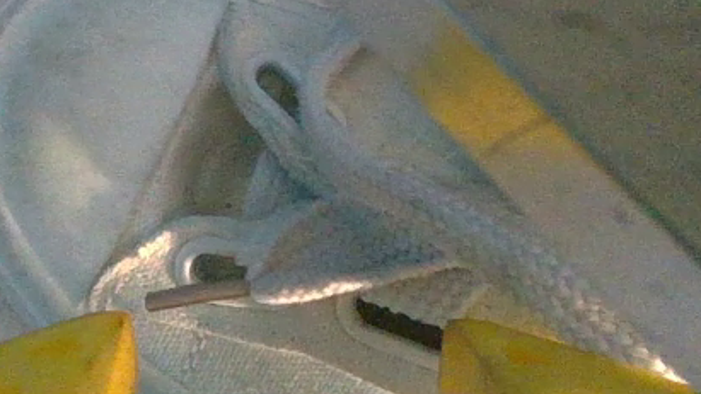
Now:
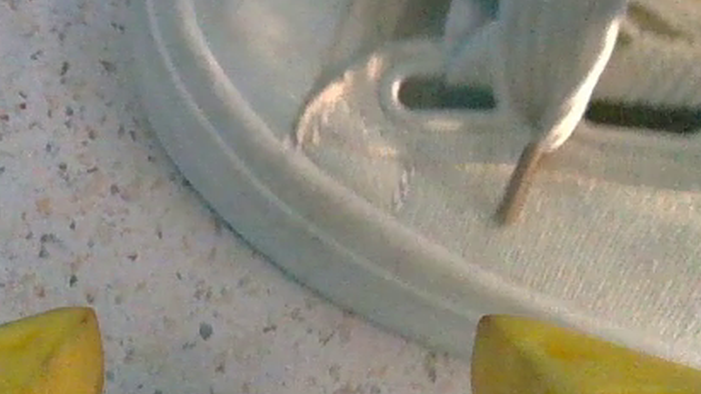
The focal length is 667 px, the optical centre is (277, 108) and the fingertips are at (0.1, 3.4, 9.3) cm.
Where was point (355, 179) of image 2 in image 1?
[146, 348]
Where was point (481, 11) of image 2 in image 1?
[279, 190]
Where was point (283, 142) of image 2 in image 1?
[78, 307]
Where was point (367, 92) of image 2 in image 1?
[160, 268]
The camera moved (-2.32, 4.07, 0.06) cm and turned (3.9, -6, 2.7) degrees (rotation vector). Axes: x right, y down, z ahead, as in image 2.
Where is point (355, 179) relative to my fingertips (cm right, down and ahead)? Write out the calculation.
Match in image 1: (146, 348)
Lens distortion: small
With the camera's turn undone = (146, 348) rotated by (-3.9, 6, -2.7) degrees = (227, 401)
Shift in y = 401 − 179 = 222 px
Pixels from centre = 401 − 108 = 293 px
Depth = (focal length × move down − pixels from centre × move ahead) / shift = (667 × 4.07 − 293 × 0.06) / 222 = (2714.69 − 17.58) / 222 = 2697.11 / 222 = 12.1 cm
Right of the camera = (x − centre x) × depth / focal length = (355 − 277) × 12.1 / 667 = 1.4 cm
Down from the camera = (y − centre y) × depth / focal length = (179 − 108) × 12.1 / 667 = 1.3 cm
Offset = (right, down, depth) − fingertips = (1.4, 1.3, 12.1) − (0.1, 3.4, 9.3) = (1.3, -2.1, 2.8) cm
If I closed now, would that point be between the fingertips? no
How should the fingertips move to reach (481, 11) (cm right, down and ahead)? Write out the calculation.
Match in image 1: (279, 190)
Lens distortion: small
With the camera's turn undone = (279, 190) rotated by (-3.9, 6, -2.7) degrees = (355, 235)
Shift in y = 235 − 11 = 224 px
Pixels from centre = 235 − 108 = 127 px
Depth = (focal length × move down − pixels from centre × move ahead) / shift = (667 × 4.07 − 127 × 0.06) / 224 = (2714.69 − 7.62) / 224 = 2707.07 / 224 = 12.1 cm
Right of the camera = (x − centre x) × depth / focal length = (481 − 277) × 12.1 / 667 = 3.7 cm
Down from the camera = (y − centre y) × depth / focal length = (11 − 108) × 12.1 / 667 = -1.8 cm
Offset = (right, down, depth) − fingertips = (3.7, -1.8, 12.1) − (0.1, 3.4, 9.3) = (3.6, -5.2, 2.8) cm
If I closed now, would that point be between the fingertips? no
